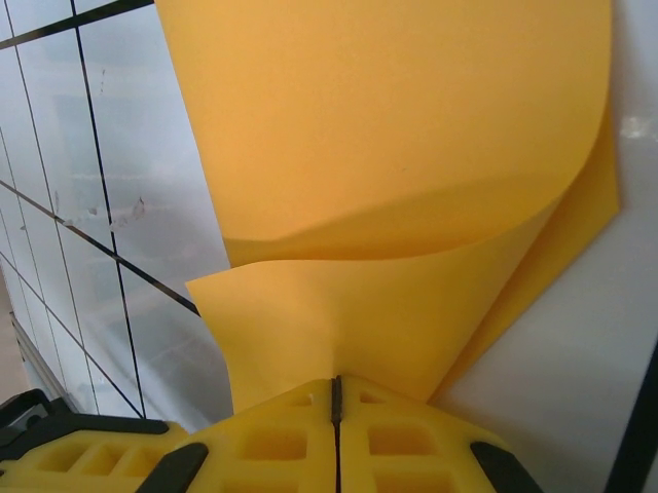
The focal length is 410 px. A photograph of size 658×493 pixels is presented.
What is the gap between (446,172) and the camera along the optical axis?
6.8 cm

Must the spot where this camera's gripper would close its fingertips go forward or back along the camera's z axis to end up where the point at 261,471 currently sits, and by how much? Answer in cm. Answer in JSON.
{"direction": "back", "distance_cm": 3.6}

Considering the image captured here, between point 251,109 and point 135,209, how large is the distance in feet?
0.30

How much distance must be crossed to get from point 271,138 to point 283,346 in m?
0.05

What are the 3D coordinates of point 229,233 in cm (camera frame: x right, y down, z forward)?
(-2.8, -0.5, 11.6)

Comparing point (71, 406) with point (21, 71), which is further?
point (71, 406)

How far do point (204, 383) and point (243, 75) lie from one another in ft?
0.38

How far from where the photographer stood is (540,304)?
63 mm

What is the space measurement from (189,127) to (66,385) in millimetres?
379

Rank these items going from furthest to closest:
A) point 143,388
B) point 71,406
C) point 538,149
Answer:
point 71,406
point 143,388
point 538,149

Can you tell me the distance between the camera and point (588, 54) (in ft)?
0.17

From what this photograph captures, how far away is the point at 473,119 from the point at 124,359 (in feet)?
0.75

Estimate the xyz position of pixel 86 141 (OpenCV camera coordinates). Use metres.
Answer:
(-0.110, -0.050, 0.183)

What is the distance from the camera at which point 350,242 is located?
8.7 cm

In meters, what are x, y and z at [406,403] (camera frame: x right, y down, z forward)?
(0.015, 0.029, 0.076)

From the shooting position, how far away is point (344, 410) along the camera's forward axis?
7.3cm

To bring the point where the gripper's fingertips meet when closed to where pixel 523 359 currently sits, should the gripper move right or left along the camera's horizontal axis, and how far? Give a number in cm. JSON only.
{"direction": "right", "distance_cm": 3.0}

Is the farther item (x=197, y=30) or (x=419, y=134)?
(x=197, y=30)

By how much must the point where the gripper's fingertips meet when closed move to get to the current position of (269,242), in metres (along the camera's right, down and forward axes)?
(-0.017, -0.036, 0.012)

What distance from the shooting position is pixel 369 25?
2.81 inches

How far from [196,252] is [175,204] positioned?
0.02 meters

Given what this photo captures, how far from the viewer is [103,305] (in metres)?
0.23

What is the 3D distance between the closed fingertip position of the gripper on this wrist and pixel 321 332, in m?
0.02

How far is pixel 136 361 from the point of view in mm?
214

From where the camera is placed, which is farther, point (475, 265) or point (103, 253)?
point (103, 253)

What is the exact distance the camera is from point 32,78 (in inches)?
8.55

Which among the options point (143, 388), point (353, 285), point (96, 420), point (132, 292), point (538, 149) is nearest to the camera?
point (538, 149)
